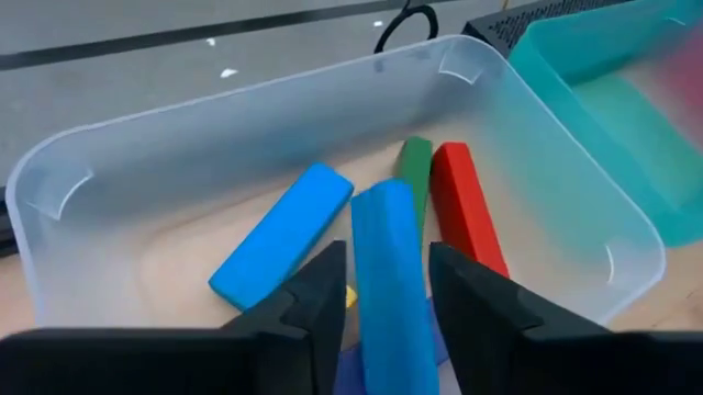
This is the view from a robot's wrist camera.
<question>To centre the red bar near (467, 221) in a zoomed-in view, which direction should the view window pan, left or right?</question>
<answer>right</answer>
<question>To drag a selection box from the center of the green bar near (414, 165) to the center of the long blue bar near (387, 275) in top-origin pixel coordinates, would the y displacement be positive or negative?</question>
<answer>positive</answer>
<question>If you stood beside the camera facing the same way as the lens, which side is the red bar near (467, 221) on, left or right?</question>
<answer>right</answer>
